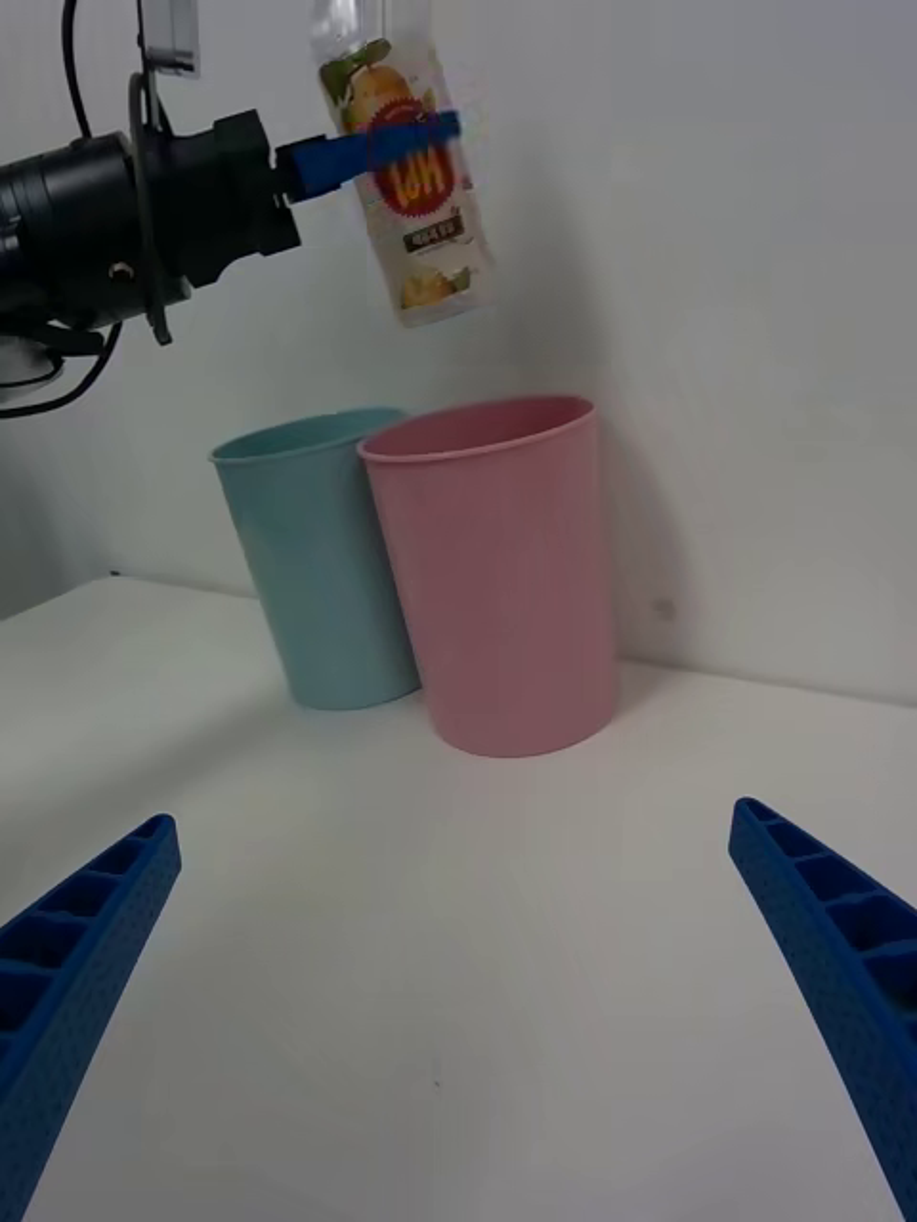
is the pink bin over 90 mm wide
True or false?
true
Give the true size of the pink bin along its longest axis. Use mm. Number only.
265
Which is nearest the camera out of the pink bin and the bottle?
bottle
